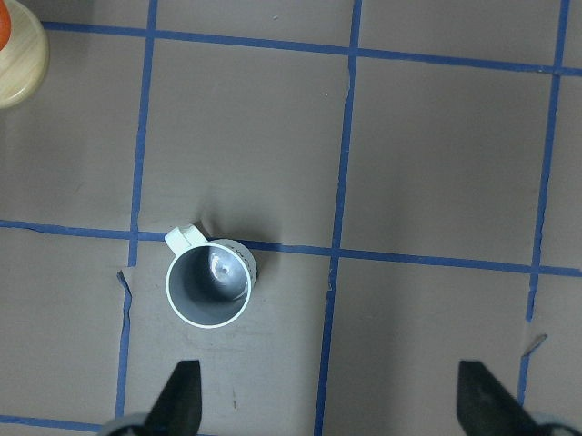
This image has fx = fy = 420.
hand lateral shift for the cup at (x=211, y=277) (cm) ... left: 11.2
forward gap from the gripper tips along the gripper's pointing direction to the cup at (x=211, y=277) (cm) ... 33.6
